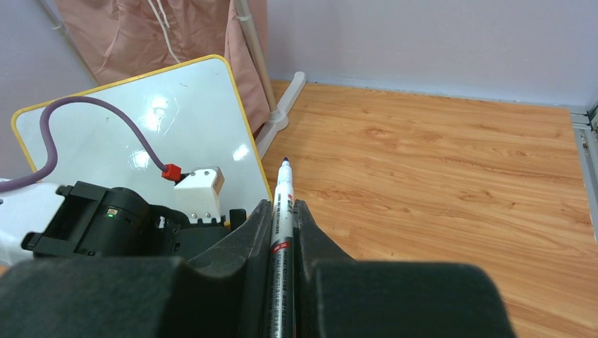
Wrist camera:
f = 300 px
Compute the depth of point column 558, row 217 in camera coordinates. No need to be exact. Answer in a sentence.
The distance from the camera to point column 558, row 217 is 47 cm.
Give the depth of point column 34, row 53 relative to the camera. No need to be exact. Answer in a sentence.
From where the picture was taken, point column 34, row 53 is about 73 cm away.
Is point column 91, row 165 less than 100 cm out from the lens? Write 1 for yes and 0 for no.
1
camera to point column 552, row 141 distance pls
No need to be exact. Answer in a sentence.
The range from the camera to point column 552, row 141 is 57 cm.
